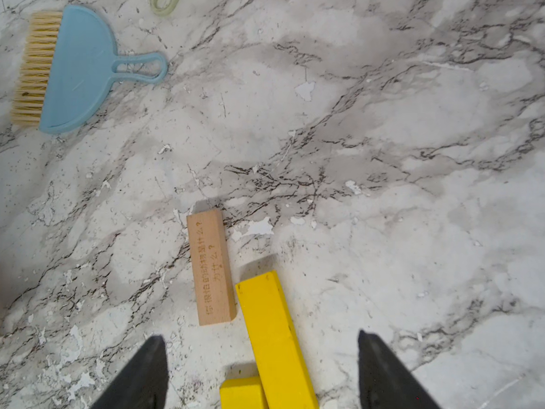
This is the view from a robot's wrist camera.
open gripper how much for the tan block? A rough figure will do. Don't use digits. Three centimetres.
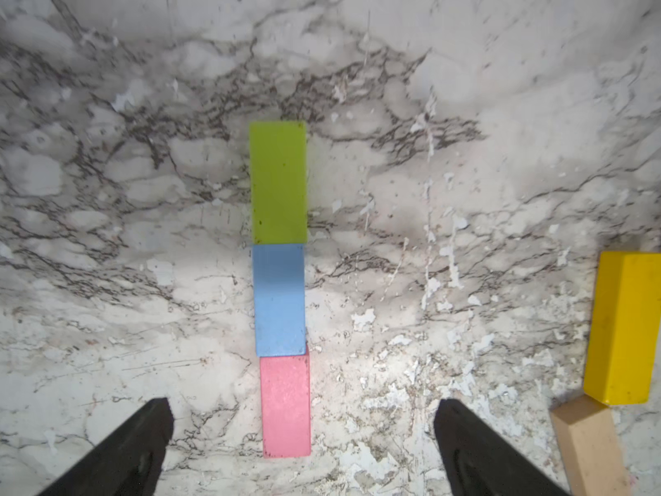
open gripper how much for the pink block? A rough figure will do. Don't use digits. Three centimetres.
